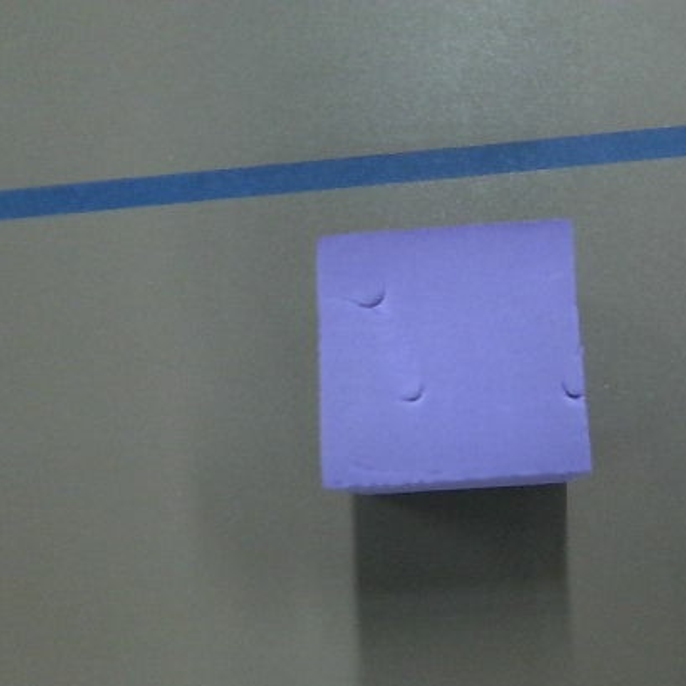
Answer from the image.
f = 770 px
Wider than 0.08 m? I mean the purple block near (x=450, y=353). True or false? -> false
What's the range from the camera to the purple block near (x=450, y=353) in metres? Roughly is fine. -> 0.18
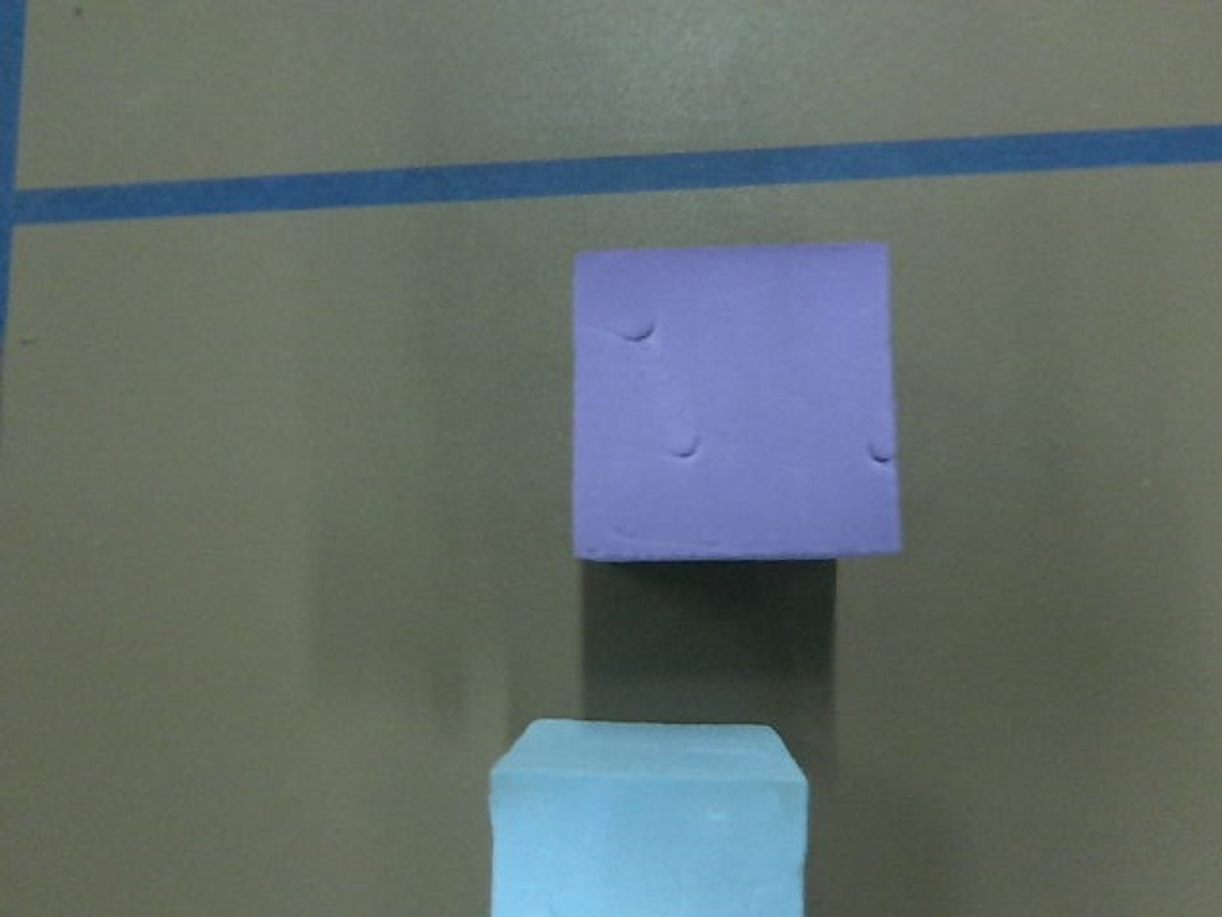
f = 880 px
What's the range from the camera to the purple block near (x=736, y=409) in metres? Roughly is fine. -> 0.17
